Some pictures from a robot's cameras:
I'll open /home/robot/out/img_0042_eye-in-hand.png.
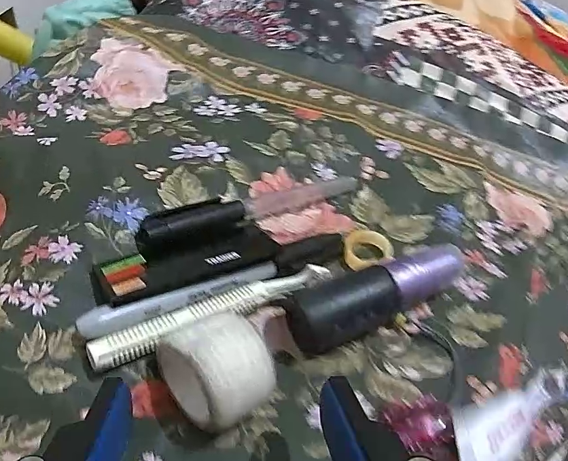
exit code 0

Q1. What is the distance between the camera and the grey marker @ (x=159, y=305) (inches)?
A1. 5.5 in from the camera.

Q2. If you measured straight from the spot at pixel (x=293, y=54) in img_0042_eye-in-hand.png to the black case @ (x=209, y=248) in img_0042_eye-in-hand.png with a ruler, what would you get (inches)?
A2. Close to 7.8 in.

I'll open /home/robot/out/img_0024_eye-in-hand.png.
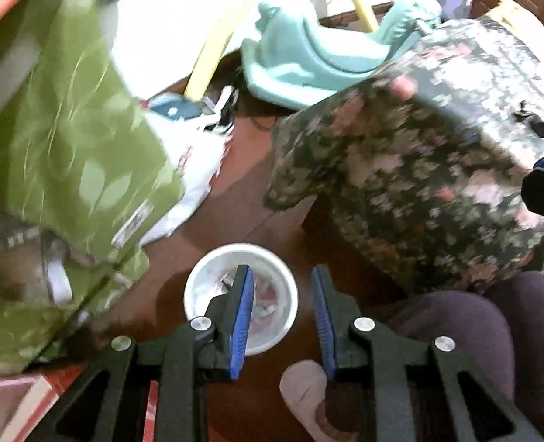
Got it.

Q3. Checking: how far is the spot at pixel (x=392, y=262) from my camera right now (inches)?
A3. 15.4 in from the camera.

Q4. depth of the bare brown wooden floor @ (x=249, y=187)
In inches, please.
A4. The depth is 27.6 in.

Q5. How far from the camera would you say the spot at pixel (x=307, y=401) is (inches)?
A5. Depth: 17.6 in.

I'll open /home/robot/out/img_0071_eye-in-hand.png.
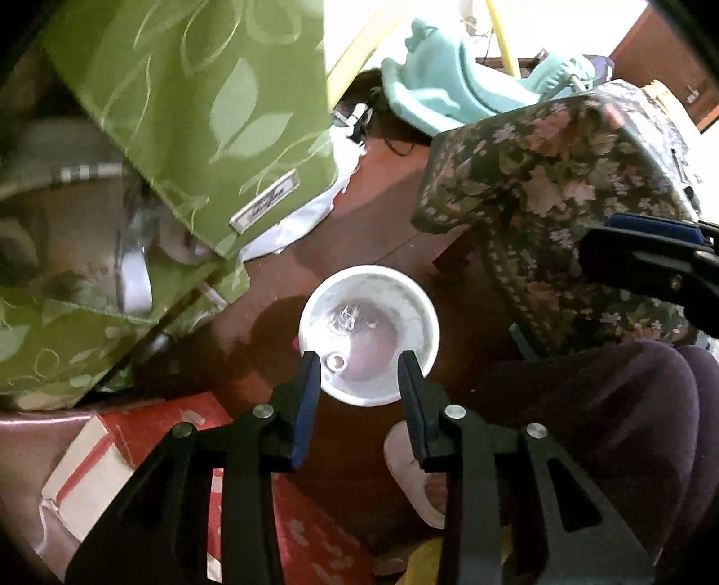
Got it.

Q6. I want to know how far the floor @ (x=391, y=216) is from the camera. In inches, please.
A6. Somewhere near 24.2 in.

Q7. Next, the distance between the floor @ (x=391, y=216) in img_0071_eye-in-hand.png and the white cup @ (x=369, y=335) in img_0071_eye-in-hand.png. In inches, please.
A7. Just about 11.0 in.

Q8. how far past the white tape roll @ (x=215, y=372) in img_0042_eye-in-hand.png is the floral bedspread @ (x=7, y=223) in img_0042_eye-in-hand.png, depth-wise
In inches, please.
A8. Estimated 2.1 in.

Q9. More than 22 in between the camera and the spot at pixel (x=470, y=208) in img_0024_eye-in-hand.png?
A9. No

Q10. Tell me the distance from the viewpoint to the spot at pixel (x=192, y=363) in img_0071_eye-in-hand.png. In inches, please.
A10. I'd say 19.4 in.

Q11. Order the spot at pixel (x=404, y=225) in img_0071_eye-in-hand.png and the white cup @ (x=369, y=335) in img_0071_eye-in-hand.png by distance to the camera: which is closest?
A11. It looks like the white cup @ (x=369, y=335) in img_0071_eye-in-hand.png is nearer.

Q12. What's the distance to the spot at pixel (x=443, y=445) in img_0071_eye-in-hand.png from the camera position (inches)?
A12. Roughly 2.5 in.

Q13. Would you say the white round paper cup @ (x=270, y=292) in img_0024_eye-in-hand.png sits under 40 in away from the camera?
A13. Yes

